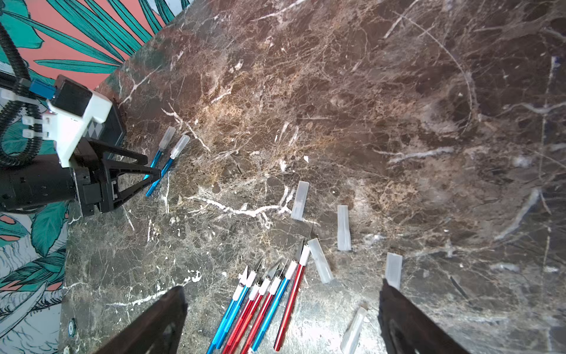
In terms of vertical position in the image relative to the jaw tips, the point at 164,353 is further down.
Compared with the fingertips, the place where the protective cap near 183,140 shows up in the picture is higher.
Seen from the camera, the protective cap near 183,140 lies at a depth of 329 millimetres.
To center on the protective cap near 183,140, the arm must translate left.
